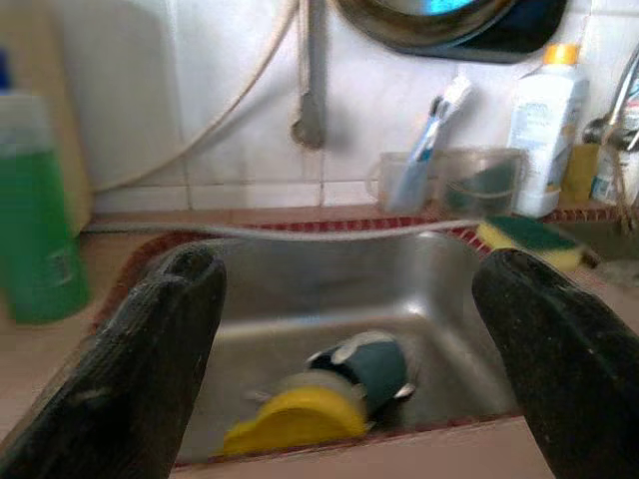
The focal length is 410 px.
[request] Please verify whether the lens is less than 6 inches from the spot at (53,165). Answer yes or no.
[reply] No.
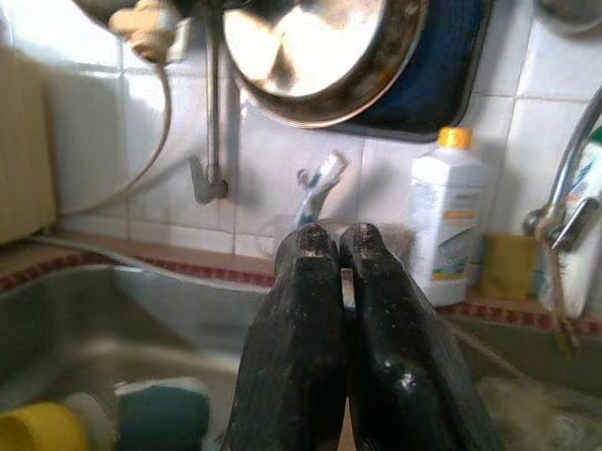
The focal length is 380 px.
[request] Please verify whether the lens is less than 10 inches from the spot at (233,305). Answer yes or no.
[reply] No.
